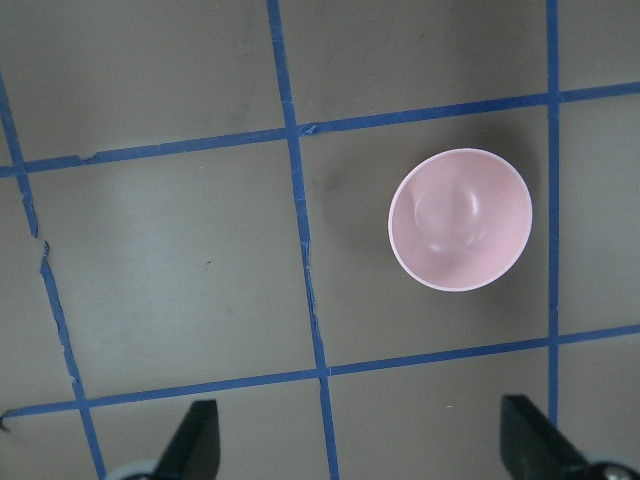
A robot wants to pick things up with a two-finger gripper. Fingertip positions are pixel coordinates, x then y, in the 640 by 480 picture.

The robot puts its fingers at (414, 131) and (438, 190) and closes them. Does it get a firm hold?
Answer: Yes

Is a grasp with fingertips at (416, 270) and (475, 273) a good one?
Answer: No

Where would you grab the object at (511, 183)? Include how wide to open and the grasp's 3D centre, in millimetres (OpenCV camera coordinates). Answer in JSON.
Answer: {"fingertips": [[430, 291], [431, 240]], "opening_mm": 48, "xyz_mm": [99, 22, 419]}

